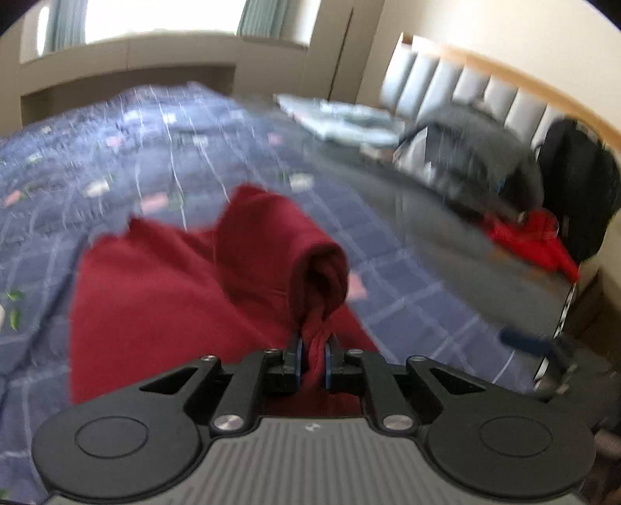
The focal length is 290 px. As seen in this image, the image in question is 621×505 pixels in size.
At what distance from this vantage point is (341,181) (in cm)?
61.1

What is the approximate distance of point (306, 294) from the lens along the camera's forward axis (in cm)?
15.8

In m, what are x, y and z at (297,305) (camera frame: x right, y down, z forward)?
(-0.009, 0.020, 0.153)

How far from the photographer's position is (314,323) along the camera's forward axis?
14.6 cm

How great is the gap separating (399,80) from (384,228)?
1.468 meters

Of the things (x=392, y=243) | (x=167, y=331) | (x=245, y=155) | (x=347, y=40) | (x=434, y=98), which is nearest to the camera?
(x=167, y=331)

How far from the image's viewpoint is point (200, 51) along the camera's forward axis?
1209mm

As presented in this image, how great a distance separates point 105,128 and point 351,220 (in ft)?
2.517

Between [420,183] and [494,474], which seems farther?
[420,183]

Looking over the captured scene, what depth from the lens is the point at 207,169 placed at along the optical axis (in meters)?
0.461

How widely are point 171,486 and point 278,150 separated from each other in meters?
0.609

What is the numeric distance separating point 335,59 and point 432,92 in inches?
34.33

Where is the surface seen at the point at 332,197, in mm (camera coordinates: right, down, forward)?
(30, -116, 454)

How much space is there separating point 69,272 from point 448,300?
1.527 ft

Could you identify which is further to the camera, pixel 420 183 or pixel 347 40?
pixel 347 40

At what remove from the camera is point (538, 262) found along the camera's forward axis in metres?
0.543

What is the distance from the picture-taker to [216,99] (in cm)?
86.1

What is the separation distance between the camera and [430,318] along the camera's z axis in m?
0.294

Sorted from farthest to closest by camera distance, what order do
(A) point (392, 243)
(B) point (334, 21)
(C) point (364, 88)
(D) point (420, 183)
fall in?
(C) point (364, 88), (B) point (334, 21), (D) point (420, 183), (A) point (392, 243)

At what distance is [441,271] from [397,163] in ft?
1.544

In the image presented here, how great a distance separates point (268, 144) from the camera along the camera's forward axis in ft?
1.916

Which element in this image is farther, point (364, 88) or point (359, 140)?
point (364, 88)

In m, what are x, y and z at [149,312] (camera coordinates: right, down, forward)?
(-0.123, 0.032, 0.188)
